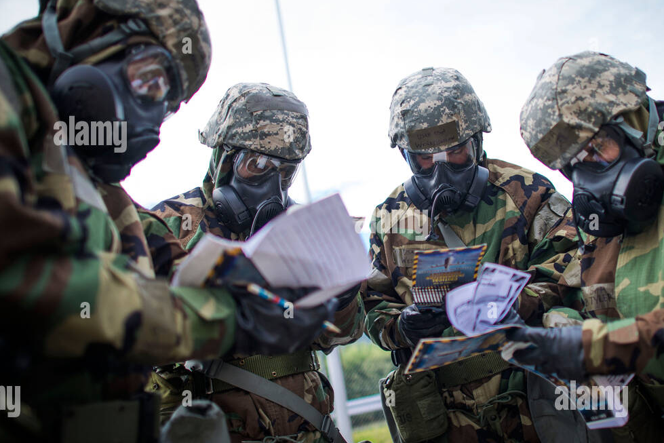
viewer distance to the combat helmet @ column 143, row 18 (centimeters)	103.0
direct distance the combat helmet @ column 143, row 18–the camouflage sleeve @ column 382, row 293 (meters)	0.928
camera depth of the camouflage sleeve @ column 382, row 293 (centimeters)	170.2
